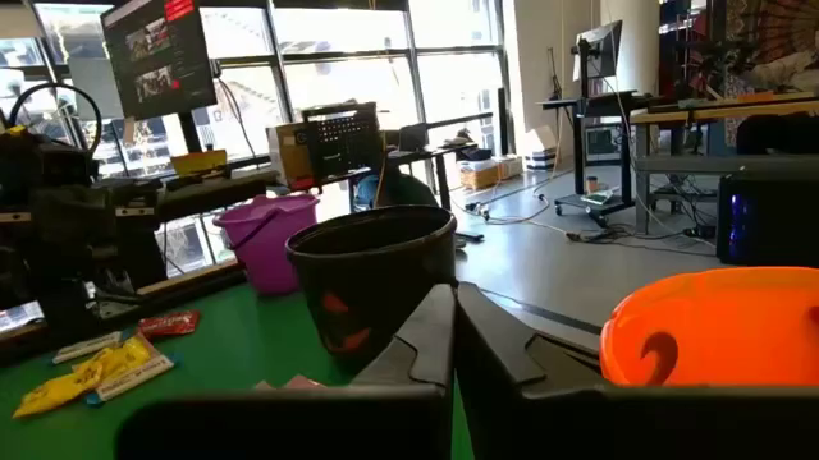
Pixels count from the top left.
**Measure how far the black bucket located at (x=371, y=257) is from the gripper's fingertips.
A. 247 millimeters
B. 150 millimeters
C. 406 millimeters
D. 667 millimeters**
A. 247 millimeters

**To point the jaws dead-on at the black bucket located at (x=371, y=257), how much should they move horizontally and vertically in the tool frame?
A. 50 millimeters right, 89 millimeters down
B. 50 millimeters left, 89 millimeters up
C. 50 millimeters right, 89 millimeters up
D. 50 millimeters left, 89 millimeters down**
D. 50 millimeters left, 89 millimeters down

